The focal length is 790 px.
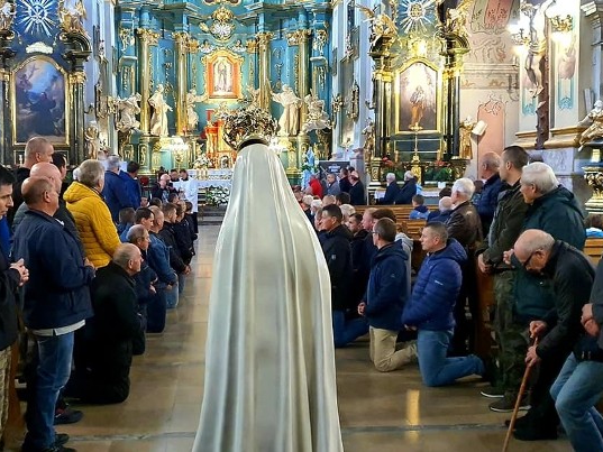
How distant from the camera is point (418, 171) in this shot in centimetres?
1820

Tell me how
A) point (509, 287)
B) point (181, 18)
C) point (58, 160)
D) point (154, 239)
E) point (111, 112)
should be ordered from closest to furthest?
point (509, 287)
point (58, 160)
point (154, 239)
point (111, 112)
point (181, 18)

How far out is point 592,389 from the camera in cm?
427

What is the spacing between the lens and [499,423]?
5530mm

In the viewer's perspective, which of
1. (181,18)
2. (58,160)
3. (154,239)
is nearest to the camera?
(58,160)

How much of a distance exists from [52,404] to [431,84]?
15285 mm

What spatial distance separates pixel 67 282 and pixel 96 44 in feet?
58.2

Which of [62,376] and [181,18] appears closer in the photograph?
[62,376]

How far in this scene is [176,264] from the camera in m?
9.90

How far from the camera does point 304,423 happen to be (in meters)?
2.63

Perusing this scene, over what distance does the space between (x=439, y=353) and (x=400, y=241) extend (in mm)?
1087

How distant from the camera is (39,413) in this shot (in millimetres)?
4604

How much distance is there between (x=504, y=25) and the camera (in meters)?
19.1

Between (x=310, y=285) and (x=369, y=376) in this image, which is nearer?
(x=310, y=285)

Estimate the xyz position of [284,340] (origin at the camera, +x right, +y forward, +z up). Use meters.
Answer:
(-0.06, 2.59, -0.38)

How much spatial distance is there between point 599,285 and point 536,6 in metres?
11.2

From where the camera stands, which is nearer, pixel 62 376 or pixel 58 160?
pixel 62 376

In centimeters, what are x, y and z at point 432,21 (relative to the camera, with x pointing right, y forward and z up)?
(305, 1858, 475)

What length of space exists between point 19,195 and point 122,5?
22.4 meters

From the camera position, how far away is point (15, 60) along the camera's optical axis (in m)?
17.9

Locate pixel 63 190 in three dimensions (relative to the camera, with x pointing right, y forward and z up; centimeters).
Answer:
(-216, 707, 33)

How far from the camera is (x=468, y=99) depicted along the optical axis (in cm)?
1908

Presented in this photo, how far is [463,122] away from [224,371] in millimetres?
16653
